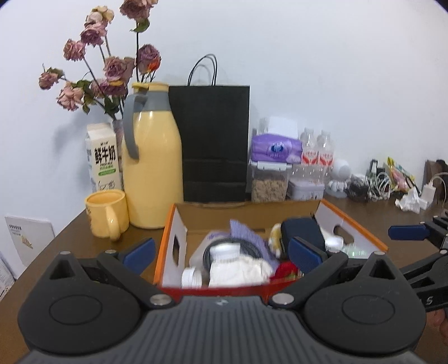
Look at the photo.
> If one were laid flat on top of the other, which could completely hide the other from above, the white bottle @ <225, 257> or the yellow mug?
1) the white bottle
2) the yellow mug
2) the yellow mug
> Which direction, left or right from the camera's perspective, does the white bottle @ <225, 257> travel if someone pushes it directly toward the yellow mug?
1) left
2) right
1) left
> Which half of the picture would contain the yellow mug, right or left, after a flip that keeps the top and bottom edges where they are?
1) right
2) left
1) right
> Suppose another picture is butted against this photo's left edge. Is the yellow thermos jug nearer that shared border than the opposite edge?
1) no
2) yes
2) yes
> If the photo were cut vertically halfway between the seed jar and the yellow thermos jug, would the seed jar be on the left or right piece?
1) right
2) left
1) right
